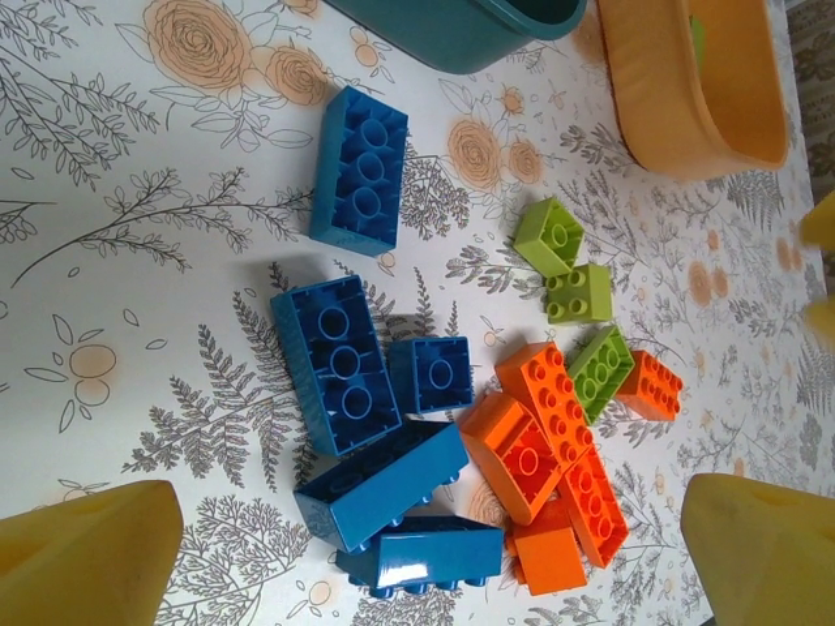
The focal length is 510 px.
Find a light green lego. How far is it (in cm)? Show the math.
Position in the image: (549, 235)
Edge pixels: (526, 214), (574, 262)
Size in the image = sqrt((574 - 526)^2 + (262 - 214)^2) = 68 px
Actual size ≈ 3.9 cm
Distance from the camera = focal length * actual size / size in the image = 510 * 3.9 / 68 = 29.2 cm
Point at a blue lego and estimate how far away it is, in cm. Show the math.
Position in the image: (363, 131)
Edge pixels: (351, 249), (369, 97)
Size in the image = sqrt((369 - 351)^2 + (249 - 97)^2) = 153 px
Actual size ≈ 6.7 cm
Distance from the camera = focal length * actual size / size in the image = 510 * 6.7 / 153 = 22.3 cm
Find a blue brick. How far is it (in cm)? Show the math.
Position in the image: (367, 494)
Edge pixels: (310, 532), (460, 437)
Size in the image = sqrt((460 - 310)^2 + (532 - 437)^2) = 178 px
Actual size ≈ 6.9 cm
Distance from the camera = focal length * actual size / size in the image = 510 * 6.9 / 178 = 19.8 cm
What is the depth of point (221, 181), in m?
0.198
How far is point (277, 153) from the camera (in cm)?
21.3
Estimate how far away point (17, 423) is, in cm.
15.1
